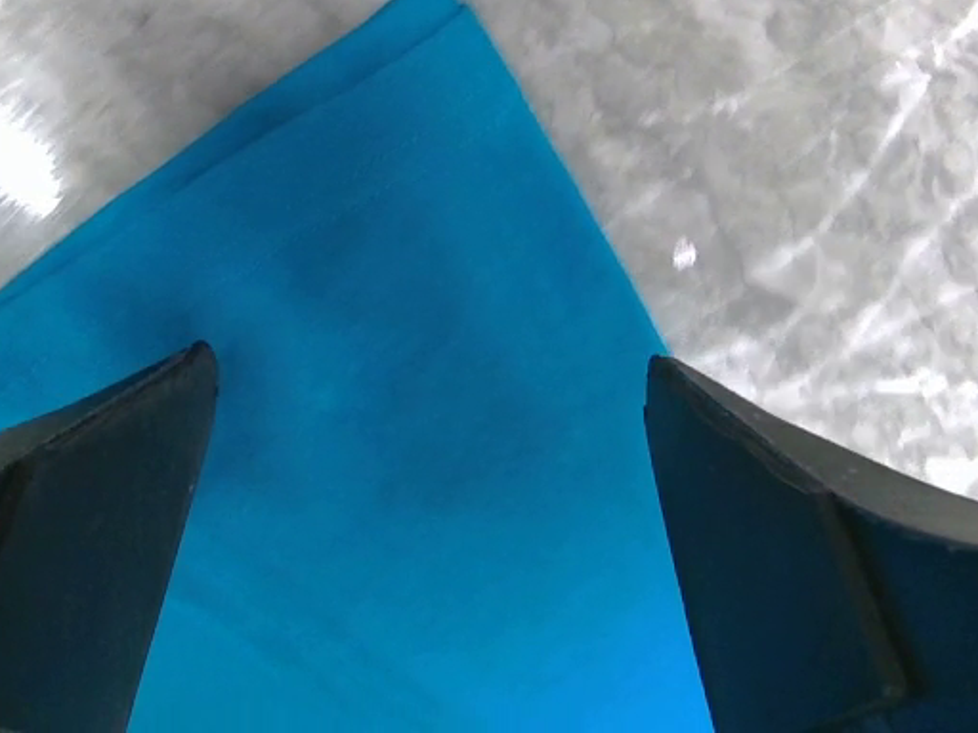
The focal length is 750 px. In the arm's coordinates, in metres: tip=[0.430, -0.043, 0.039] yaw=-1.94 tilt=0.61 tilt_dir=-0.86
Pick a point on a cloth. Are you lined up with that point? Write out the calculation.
Cloth: at (425, 546)
Where the gripper would land if it went straight down: (403, 328)
Gap right in the picture ≈ 0.004 m
Gap up in the picture ≈ -0.064 m
Picture right, in the arm's axes = (cos(yaw), sin(yaw)) = (cos(-1.94), sin(-1.94)) = (-0.361, -0.933)
Picture up, in the arm's axes = (-sin(yaw), cos(yaw)) = (0.933, -0.361)
Move = gap right * picture right + gap up * picture up = 0.004 * (-0.361, -0.933) + (-0.064) * (0.933, -0.361) = (-0.061, 0.019) m
New position = tip + move = (0.430, -0.043) + (-0.061, 0.019) = (0.369, -0.024) m
Distance to move = sqrt((-0.061)^2 + 0.019^2) = 0.064 m
Lined up (within 0.02 m)? 0.064 >= 0.02, so no
